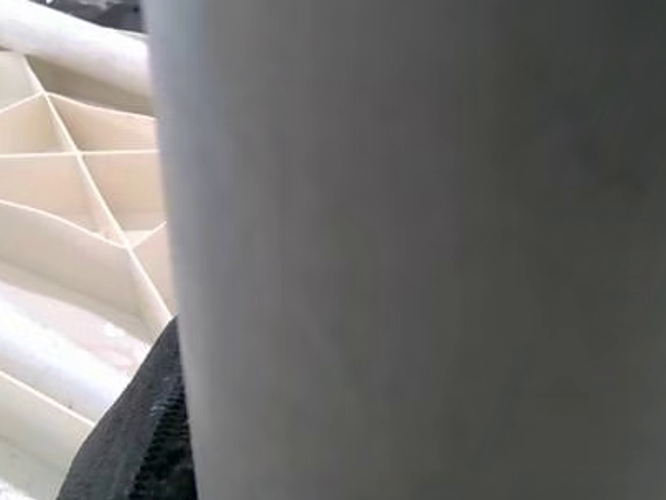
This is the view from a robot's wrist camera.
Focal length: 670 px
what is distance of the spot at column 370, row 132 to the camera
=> 2.1 inches
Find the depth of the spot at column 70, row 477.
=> 2.6 inches
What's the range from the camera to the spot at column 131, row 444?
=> 2.6 inches
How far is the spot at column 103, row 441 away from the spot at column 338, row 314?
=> 1.1 inches
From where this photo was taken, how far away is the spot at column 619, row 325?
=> 2.2 inches
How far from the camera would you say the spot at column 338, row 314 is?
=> 2.3 inches
